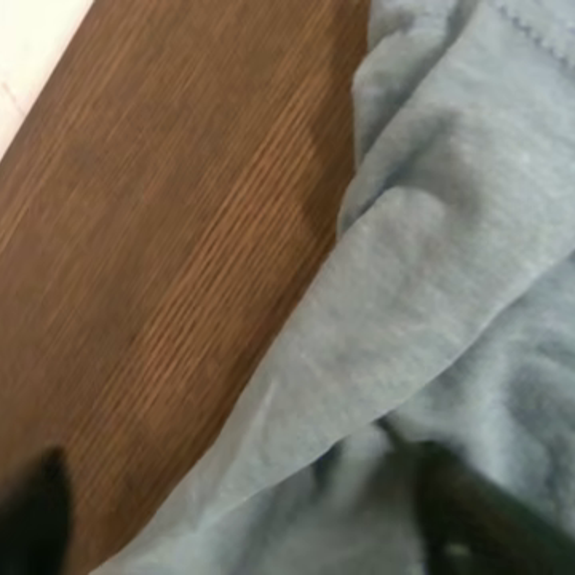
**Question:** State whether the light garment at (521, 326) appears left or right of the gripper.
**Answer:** right

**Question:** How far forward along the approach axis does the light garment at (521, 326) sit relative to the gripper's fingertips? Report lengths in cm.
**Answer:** 1.4 centimetres

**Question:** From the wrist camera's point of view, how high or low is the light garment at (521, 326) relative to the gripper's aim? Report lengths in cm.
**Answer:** up: 2.3 centimetres

